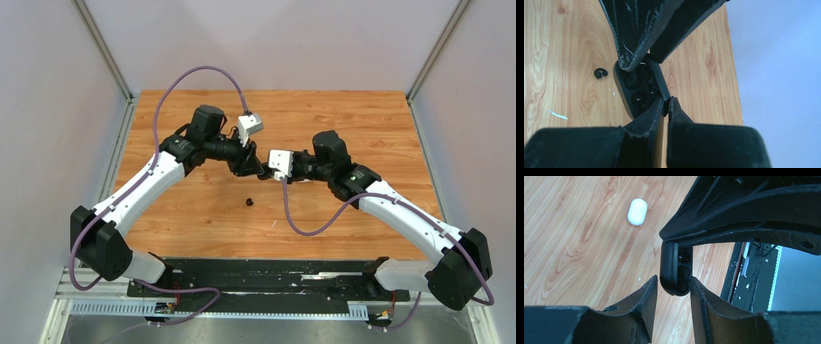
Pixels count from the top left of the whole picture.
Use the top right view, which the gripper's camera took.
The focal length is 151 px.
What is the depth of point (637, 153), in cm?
5.0
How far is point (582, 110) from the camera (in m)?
0.295
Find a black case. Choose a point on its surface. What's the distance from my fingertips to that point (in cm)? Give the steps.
Where the fingertips would meet: at (665, 101), depth ≈ 14.9 cm
Black case: at (639, 95), depth ≈ 14.0 cm
Ahead = object depth − fingertip depth = 14.0 − 14.9 = -0.9 cm
Right of the fingertips ≈ -2.3 cm
Down from the fingertips ≈ -0.6 cm
Total distance = √(ahead² + right² + down²) = √((-0.9)² + (-2.3)² + (-0.6)²) = 2.5 cm
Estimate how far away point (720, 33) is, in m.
0.610
